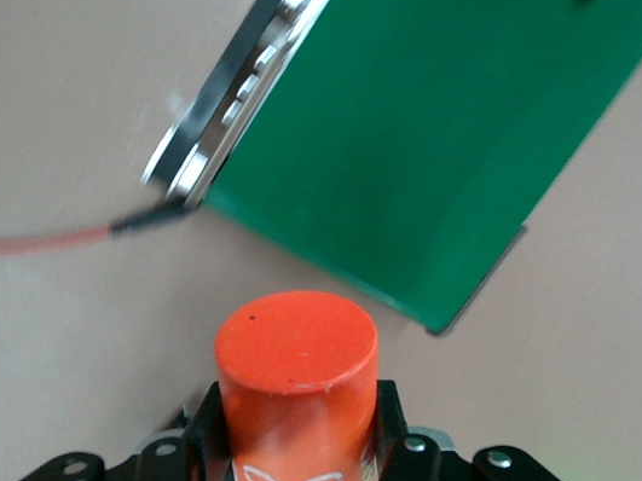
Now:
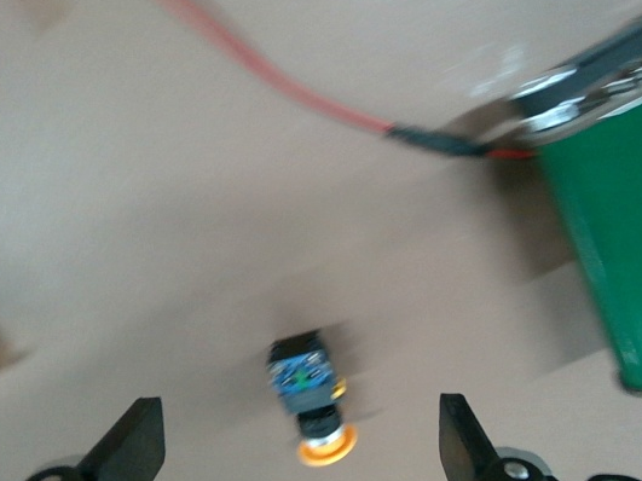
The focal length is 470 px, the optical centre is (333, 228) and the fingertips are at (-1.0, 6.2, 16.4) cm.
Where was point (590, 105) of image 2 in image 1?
[213, 144]
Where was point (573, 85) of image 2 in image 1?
[193, 130]
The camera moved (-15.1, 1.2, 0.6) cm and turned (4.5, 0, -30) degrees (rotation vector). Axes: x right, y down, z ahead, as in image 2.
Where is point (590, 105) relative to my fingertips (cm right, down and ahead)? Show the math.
Same point in image 1: (213, 144)
Lens distortion: small
Corrected for the turn = (213, 144) rotated by (-4.5, 0, 30) degrees = (263, 132)
Parallax in x = 263 − 590 = -327 px
Pixels from centre = 263 − 333 = -70 px
Depth = (focal length × move right − pixels from centre × move ahead) / parallax = (470 × (-15.1) − (-70) × 0.6) / (-327) = (-7097 − (-42)) / (-327) = -7055 / (-327) = 21.6 cm
Right of the camera = (x − centre x) × depth / focal length = (590 − 333) × 21.6 / 470 = 11.8 cm
Down from the camera = (y − centre y) × depth / focal length = (105 − 228) × 21.6 / 470 = -5.7 cm
From the fingertips = (right, down, depth) − fingertips = (11.8, -5.7, 21.6) − (-1.0, 6.2, 16.4) = (12.8, -11.9, 5.2) cm
Between the fingers? no
